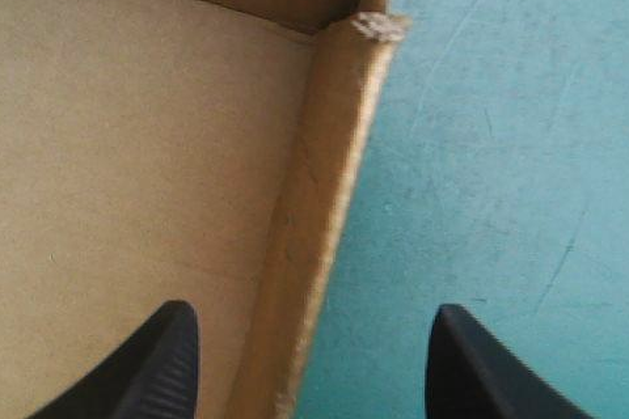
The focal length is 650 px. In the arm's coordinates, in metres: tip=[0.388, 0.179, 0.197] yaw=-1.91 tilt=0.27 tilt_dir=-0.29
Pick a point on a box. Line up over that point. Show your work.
Box: at (134, 79)
Spot straight below the gripper: (313, 341)
Offset right in the image ≈ -0.062 m
Offset up in the image ≈ 0.056 m
Image right, in the arm's axes = (cos(yaw), sin(yaw)) = (cos(-1.91), sin(-1.91)) = (-0.333, -0.943)
Image up, in the arm's axes = (-sin(yaw), cos(yaw)) = (0.943, -0.333)
Move = offset right × image right + offset up × image up = -0.062 × (-0.333, -0.943) + 0.056 × (0.943, -0.333) = (0.073, 0.040) m
New position = tip + move = (0.388, 0.179) + (0.073, 0.040) = (0.461, 0.219) m
Distance to move = √(0.073² + 0.040²) = 0.083 m
Lined up to begin with (within 0.02 m)? 0.083 ≥ 0.02, so no
